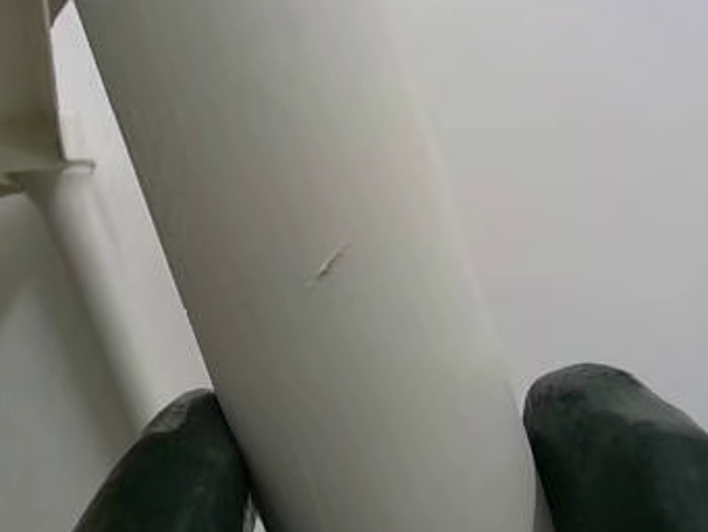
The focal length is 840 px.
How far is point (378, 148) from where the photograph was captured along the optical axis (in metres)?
0.077

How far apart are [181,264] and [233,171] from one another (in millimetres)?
11

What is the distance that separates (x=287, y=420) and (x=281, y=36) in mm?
34

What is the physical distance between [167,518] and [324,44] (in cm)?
4.3

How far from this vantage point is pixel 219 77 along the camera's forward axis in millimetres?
74

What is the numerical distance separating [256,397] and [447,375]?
0.059ft

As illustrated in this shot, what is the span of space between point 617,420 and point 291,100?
4.0 cm

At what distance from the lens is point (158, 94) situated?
0.248ft

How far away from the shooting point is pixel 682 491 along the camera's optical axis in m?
0.064

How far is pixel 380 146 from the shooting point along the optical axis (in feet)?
0.253

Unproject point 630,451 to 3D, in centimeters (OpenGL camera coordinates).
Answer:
(2.3, -1.6, -7.0)

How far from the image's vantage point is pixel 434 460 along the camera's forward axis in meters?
0.077

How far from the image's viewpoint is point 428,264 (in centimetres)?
7.9

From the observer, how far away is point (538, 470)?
84 mm

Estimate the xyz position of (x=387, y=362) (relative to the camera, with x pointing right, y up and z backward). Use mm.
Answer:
(3, -9, -77)

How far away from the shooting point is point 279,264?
0.076m

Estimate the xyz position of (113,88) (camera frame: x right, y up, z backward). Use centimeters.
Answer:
(-2.3, 1.7, -8.1)
